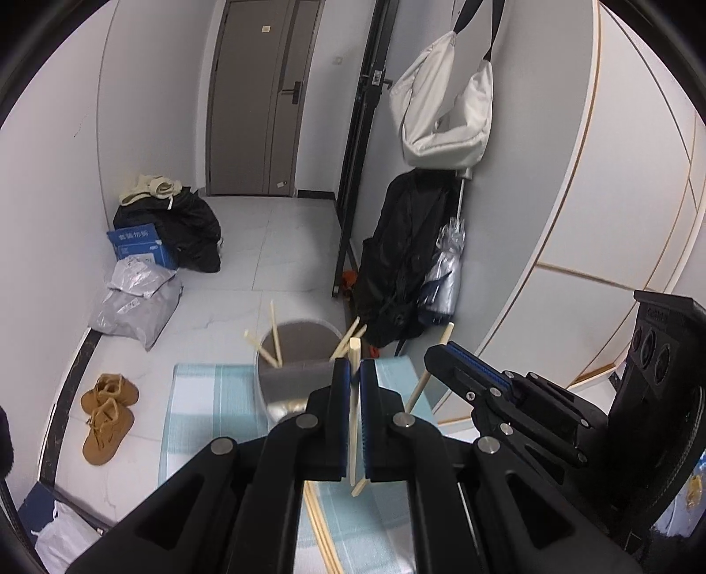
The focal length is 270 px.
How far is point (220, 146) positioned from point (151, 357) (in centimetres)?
196.5

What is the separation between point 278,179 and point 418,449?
2557 mm

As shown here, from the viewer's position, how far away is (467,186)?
19.50 inches

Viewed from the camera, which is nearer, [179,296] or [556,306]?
[556,306]

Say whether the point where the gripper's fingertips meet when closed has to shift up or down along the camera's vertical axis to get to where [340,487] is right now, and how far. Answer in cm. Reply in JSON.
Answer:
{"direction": "down", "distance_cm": 22.1}

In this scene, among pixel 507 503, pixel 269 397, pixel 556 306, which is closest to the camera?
pixel 507 503

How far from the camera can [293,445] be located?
0.066 metres

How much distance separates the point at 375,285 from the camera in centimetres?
60.1

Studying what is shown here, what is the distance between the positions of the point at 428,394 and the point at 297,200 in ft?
6.964

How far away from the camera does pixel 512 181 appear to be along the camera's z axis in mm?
376

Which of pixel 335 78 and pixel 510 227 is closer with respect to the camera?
pixel 510 227

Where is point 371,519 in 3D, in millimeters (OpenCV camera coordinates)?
(25, 290, 275)

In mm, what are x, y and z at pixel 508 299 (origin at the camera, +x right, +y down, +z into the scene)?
(266, -3, 409)

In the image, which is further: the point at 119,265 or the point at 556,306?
the point at 119,265

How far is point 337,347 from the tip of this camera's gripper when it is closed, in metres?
0.186

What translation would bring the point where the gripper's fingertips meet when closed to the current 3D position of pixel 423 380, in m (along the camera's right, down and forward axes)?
(0.043, 0.013, 0.025)

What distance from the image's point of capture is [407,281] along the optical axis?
1.872 feet

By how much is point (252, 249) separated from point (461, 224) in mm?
1329

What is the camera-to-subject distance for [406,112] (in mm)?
401

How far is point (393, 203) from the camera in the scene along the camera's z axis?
0.604 metres

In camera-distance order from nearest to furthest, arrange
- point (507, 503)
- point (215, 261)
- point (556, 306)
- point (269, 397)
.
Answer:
point (507, 503) < point (269, 397) < point (556, 306) < point (215, 261)

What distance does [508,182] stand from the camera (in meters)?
0.384

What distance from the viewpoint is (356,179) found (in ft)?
3.046

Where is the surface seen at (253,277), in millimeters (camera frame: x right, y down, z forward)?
(-511, -121, 1328)

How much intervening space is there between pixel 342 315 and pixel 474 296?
77.5 centimetres

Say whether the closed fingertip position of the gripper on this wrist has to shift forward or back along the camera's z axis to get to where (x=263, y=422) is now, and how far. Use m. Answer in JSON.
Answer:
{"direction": "forward", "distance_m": 0.238}

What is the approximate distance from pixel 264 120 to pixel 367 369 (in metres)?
2.454
